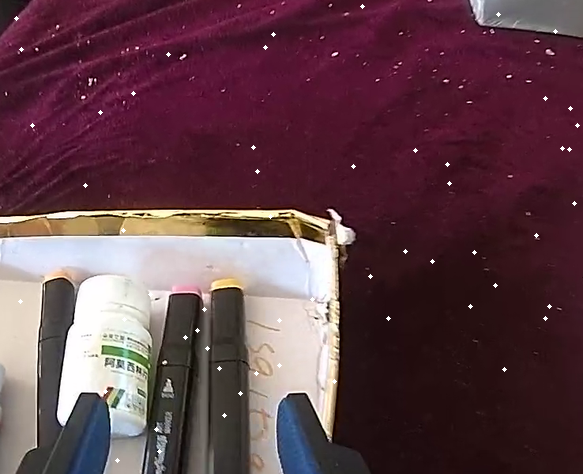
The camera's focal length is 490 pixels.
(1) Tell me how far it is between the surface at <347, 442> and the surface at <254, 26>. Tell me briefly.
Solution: 27 cm
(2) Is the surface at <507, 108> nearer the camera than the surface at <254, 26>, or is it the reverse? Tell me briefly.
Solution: The surface at <507, 108>, it seems.
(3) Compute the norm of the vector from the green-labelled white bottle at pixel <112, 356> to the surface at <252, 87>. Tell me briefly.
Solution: The distance is about 19 cm.
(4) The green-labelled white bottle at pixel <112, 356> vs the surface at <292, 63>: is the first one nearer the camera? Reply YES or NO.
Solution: YES.
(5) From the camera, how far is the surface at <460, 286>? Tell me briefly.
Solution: 19 cm from the camera.
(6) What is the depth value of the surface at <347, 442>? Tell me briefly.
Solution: That's 16 cm.
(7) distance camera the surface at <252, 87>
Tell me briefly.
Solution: It's about 28 cm away.
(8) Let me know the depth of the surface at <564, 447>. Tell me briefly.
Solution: Estimated at 15 cm.
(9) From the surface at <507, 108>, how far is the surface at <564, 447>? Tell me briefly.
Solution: They're about 18 cm apart.
